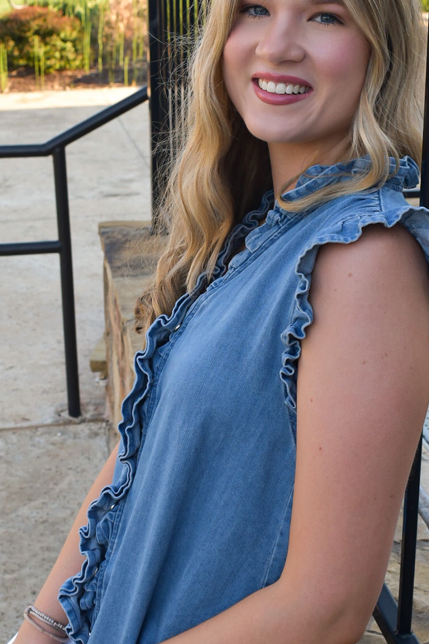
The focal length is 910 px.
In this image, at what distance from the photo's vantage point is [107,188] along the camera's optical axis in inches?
250

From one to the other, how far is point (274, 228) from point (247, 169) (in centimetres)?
33

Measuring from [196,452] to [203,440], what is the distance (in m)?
0.02

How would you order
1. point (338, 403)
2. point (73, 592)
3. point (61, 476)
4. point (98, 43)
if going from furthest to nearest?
point (98, 43), point (61, 476), point (73, 592), point (338, 403)

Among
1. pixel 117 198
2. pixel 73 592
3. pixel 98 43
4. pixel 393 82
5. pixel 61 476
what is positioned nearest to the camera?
pixel 393 82

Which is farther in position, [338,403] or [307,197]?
[307,197]

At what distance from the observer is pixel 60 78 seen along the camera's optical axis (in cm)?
1078

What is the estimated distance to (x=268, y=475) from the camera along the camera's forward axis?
1.21m

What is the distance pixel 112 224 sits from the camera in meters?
3.53

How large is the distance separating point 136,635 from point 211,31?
907mm

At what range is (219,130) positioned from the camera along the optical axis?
1535 mm

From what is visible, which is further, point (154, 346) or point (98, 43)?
point (98, 43)

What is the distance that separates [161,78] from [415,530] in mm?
2055

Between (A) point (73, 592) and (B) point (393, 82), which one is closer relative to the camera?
(B) point (393, 82)

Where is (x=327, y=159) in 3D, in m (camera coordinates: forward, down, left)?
(1.32, -0.24, -0.16)

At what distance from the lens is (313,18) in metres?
1.24

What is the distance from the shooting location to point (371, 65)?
1.22 m

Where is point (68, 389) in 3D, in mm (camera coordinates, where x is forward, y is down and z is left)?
(3355, 248, 540)

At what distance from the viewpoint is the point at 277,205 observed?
1.30 meters

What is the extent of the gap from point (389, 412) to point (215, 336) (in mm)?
285

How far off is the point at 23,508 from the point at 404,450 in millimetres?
2025

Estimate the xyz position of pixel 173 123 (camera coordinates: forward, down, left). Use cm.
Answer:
(297, -65, 14)

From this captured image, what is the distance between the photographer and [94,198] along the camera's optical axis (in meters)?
6.12
